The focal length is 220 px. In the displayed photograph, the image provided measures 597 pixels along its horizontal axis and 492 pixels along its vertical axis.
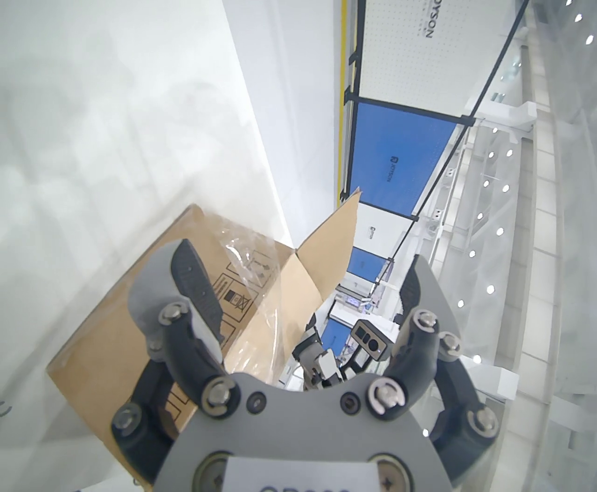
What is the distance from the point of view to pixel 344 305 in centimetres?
683.7

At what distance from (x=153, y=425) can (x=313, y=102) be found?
200.8 cm

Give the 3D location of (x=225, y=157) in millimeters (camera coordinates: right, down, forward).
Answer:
(-113, -127, 315)

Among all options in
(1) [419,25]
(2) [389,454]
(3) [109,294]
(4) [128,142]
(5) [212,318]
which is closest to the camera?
(2) [389,454]

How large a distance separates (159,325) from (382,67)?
2468 millimetres

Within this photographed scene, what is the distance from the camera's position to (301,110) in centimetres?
157.9

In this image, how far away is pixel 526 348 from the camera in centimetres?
370.8

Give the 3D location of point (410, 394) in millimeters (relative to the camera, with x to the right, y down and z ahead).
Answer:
(30, 42, 61)

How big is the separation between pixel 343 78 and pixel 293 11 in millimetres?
1007

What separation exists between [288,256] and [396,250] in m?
4.115

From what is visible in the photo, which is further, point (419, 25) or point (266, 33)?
point (419, 25)

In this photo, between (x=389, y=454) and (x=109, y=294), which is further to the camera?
(x=109, y=294)

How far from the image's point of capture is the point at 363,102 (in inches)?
85.52

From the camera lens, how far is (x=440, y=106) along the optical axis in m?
1.887

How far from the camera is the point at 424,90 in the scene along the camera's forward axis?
72.29 inches

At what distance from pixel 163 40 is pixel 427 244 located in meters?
6.657

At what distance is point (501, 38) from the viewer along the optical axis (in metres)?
1.317

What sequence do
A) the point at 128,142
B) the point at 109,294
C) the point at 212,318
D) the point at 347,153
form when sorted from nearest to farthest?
the point at 212,318
the point at 128,142
the point at 109,294
the point at 347,153

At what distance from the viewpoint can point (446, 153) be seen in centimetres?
222.8

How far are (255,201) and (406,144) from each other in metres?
2.435

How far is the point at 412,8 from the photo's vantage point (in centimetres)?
142.1

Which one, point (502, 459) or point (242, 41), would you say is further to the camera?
point (502, 459)

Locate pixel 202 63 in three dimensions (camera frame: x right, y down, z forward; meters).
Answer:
(-0.112, -0.200, 0.232)
